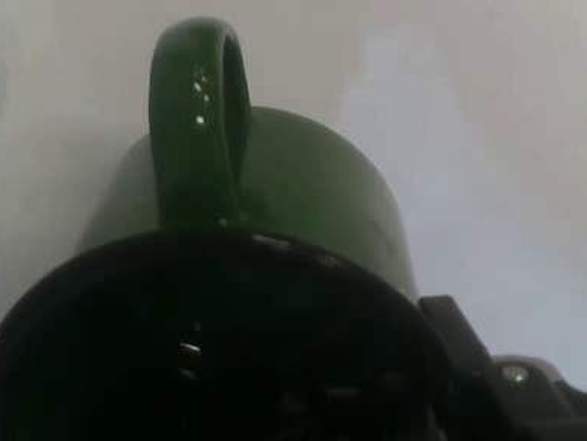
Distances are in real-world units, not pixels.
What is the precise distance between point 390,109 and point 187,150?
18.1cm

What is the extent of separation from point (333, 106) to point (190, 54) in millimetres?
167

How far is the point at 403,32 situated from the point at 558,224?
0.082 m

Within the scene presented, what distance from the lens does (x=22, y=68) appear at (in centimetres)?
32.2

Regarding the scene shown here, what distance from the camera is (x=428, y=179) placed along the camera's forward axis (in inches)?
12.42

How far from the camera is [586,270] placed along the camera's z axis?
31.5 cm

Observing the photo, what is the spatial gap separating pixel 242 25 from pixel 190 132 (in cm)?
18.0

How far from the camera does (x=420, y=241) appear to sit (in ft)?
1.042

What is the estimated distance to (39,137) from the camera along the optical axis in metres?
0.324

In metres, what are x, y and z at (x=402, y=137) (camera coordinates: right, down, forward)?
(0.037, -0.028, 0.314)

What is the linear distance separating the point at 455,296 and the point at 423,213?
0.030 metres

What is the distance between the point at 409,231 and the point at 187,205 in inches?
7.32

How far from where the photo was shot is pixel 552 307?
0.317 m

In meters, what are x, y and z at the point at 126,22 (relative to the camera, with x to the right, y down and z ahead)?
(-0.058, -0.069, 0.317)

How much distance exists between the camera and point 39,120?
324 millimetres

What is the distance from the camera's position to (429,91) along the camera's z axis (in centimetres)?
31.2

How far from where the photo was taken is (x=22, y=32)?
321mm

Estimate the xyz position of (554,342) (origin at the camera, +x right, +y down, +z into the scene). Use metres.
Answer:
(0.087, 0.041, 0.319)
